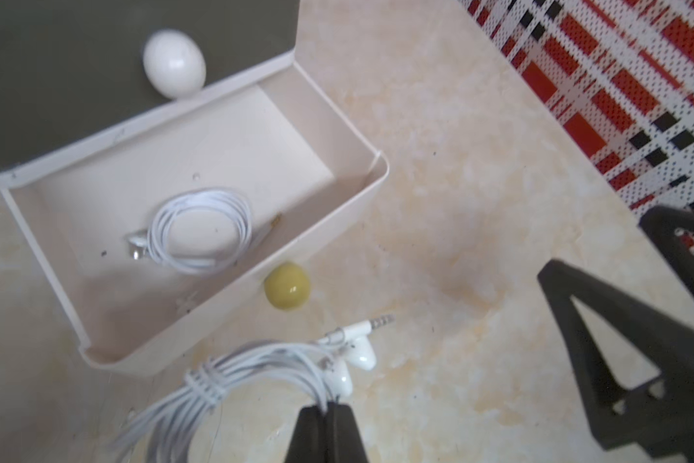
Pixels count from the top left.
Sweeping your eyes across the image from right to left, which do you reach first, the white knob at (173, 57) or the yellow knob at (286, 285)?
Answer:
The yellow knob.
If sunlight bounced off a mirror at the white knob at (173, 57) and landed on the yellow knob at (286, 285), which way in the frame would the reflected light travel, right or left?
Answer:
Right.
If you rotated this photo by 180 degrees, would the yellow knob at (286, 285) be the higher of the two, compared with the white knob at (173, 57)?
Answer:
Yes.
